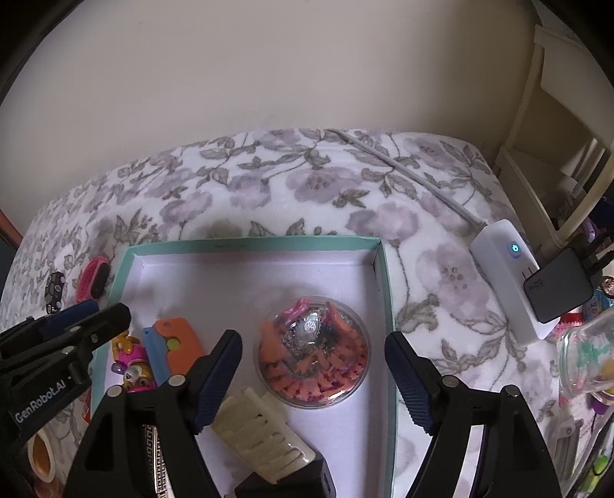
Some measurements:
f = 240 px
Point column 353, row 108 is 2.2 cm above the tabletop.
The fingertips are 3.7 cm off the tabletop.
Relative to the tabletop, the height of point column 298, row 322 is 3.1 cm.
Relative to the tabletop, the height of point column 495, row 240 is 2.8 cm.
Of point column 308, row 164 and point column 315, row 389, point column 315, row 389 is higher.
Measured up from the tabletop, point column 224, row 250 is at 1.8 cm.
